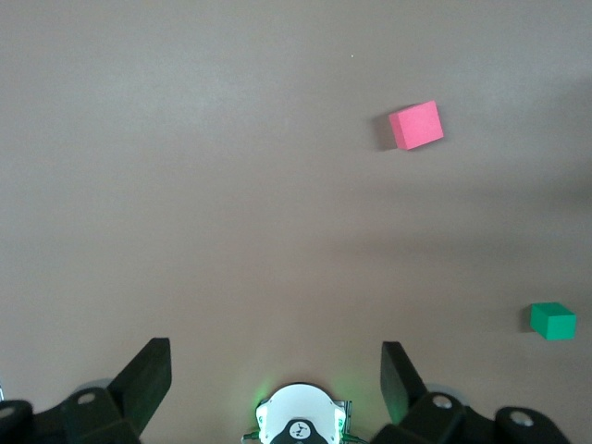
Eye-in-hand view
- lens-to-spot at column 561, row 23 distance (mm): 566
- the spot at column 287, row 39 ↔ the spot at column 156, row 320 distance (mm): 576
- far object the spot at column 287, row 39 vs the spot at column 237, row 249: spot at column 237, row 249
- depth margin the spot at column 156, row 320 over the spot at column 462, row 24 (mm): 146
- the spot at column 561, row 23 → the spot at column 499, row 377 length (mm): 656
- depth at the spot at column 499, row 377 (mm): 732
- line length the spot at column 215, row 92 to the spot at column 462, row 24 (mm): 417
